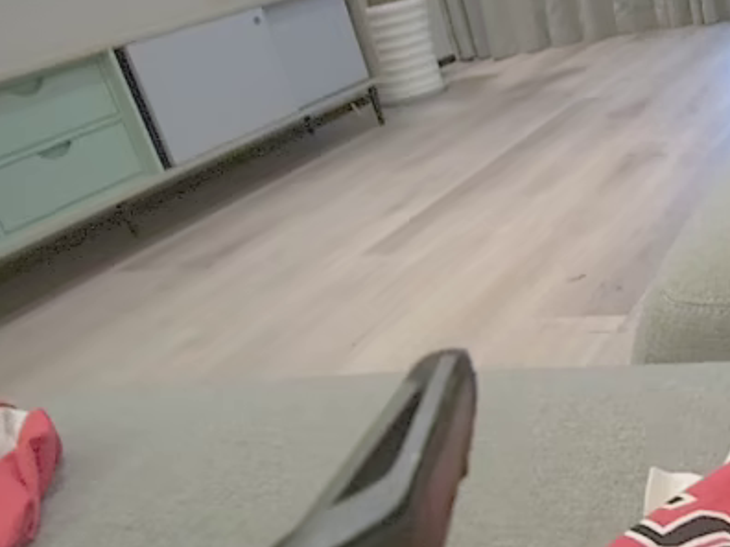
Query: How far back from the lens is the point at (69,209)? Give it in centimeters.
Result: 237 cm
Query: For this image, is the point at (548,11) less than 200 cm away from the camera?
Result: No
Query: What distance separates the point at (190,275) from the camera? Give it in centimeters.
Result: 221 cm
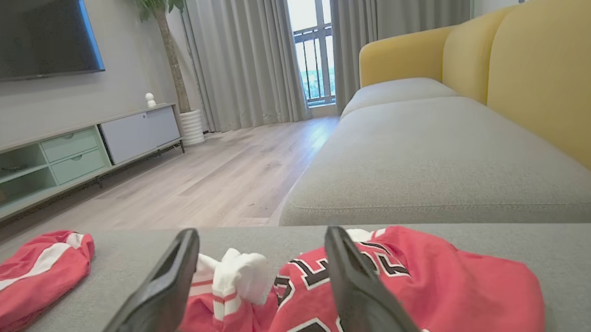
Query: How far back from the lens is the point at (342,33)? Give it in centimeters.
Result: 347 cm
Query: For this image, is the point at (45,95) less than 100 cm away from the camera?
Result: No
Query: What distance separates the point at (426,16) from the camera? Give it in centimeters.
Result: 324 cm
